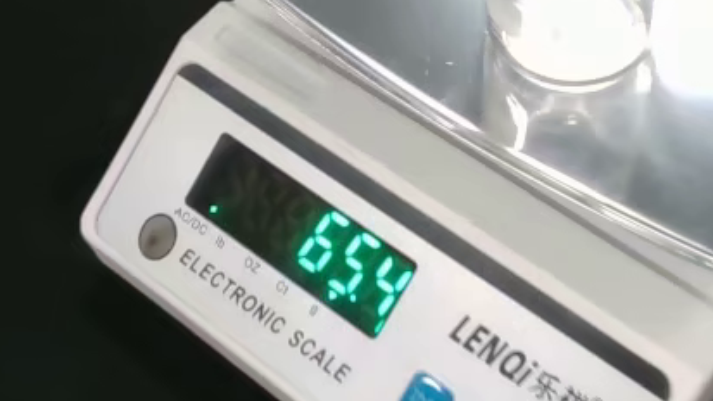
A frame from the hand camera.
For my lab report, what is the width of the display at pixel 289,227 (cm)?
2.5 centimeters

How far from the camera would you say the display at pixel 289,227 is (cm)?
31.3 centimeters

